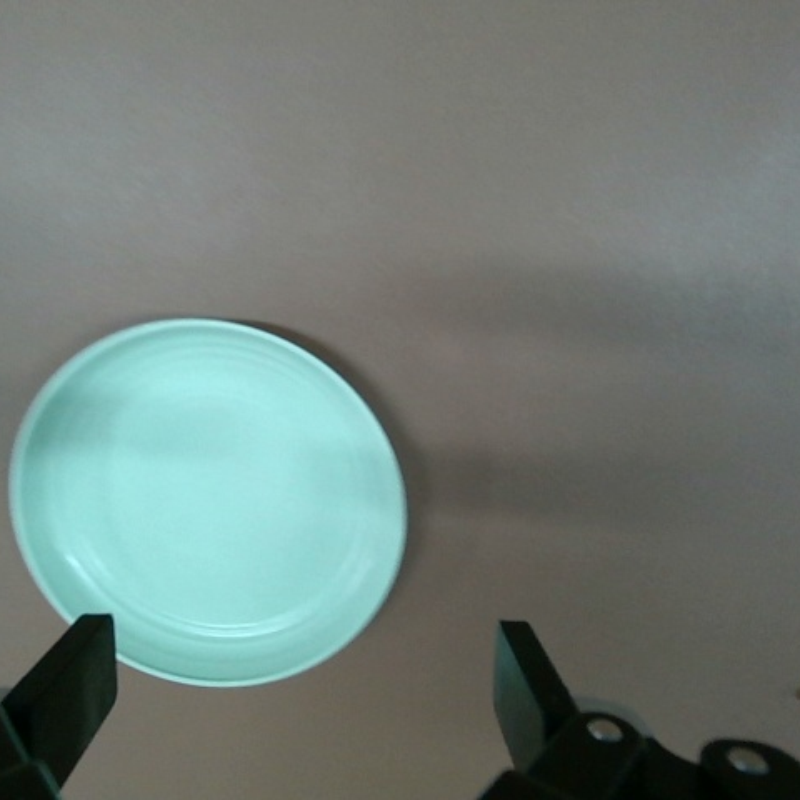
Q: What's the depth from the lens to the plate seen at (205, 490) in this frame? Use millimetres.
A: The camera is 346 millimetres from the plate seen at (205, 490).
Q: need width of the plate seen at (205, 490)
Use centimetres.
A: Maybe 19.9 centimetres.
